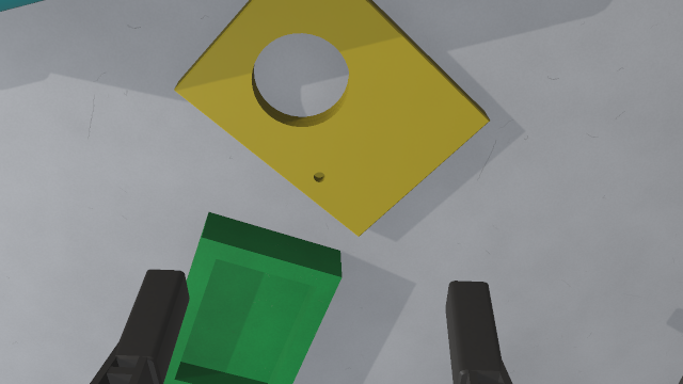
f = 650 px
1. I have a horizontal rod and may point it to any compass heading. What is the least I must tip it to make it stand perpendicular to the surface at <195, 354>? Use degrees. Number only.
90
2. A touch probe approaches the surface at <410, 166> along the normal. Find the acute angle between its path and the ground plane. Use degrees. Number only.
90
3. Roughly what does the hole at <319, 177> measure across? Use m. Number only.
0.004
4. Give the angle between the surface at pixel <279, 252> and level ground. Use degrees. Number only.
90
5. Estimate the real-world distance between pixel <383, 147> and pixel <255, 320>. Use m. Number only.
0.099
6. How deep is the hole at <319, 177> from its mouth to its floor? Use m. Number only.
0.004
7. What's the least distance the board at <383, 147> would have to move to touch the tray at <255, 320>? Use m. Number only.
0.015
